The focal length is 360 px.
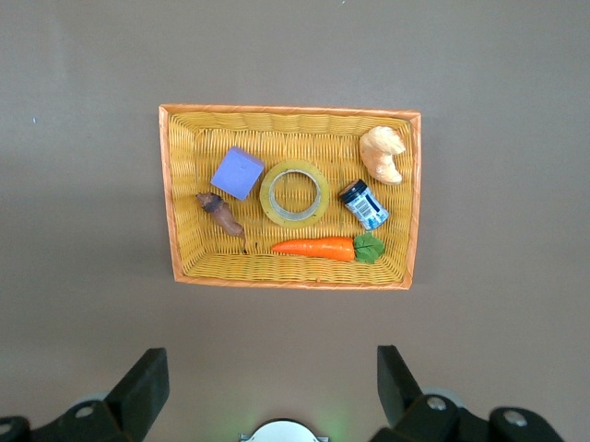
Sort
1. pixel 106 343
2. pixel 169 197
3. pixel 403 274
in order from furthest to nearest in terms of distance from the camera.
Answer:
pixel 106 343 > pixel 403 274 > pixel 169 197

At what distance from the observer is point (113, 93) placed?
58.6cm

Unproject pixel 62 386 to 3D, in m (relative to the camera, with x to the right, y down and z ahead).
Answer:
(-0.468, 0.327, 0.703)

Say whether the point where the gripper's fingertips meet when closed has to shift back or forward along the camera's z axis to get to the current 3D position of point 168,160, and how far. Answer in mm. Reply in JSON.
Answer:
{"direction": "forward", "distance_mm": 381}

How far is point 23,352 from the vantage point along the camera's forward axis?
2.256 feet

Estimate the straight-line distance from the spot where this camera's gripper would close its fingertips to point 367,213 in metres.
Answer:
0.442

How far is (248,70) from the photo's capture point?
576 mm

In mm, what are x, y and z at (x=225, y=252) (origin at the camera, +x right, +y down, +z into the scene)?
(-129, 54, 639)

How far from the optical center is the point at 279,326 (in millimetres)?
669

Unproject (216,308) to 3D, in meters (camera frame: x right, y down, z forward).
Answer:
(-0.151, 0.161, 0.663)

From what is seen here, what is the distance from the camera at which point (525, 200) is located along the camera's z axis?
0.614 metres

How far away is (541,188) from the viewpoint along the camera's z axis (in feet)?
1.997

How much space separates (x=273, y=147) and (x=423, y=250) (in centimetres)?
32.0

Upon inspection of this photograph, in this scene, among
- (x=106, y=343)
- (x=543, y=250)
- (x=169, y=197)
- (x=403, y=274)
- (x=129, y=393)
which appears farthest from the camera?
(x=106, y=343)

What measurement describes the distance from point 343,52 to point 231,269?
400 millimetres

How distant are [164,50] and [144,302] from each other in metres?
0.443

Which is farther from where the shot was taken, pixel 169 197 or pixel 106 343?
pixel 106 343

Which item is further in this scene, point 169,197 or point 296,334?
point 296,334

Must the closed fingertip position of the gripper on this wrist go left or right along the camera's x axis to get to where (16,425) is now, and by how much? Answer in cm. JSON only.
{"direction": "left", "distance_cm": 6.6}

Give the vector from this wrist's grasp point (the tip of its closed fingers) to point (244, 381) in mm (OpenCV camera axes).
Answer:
(-92, 252, 530)

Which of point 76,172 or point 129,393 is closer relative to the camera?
point 129,393

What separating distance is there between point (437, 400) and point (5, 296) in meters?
0.817

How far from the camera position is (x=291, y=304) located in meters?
0.659

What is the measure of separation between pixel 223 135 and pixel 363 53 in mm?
261

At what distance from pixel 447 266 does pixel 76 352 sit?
72.3cm

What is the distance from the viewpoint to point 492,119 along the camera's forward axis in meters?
0.586

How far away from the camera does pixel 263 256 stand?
634mm
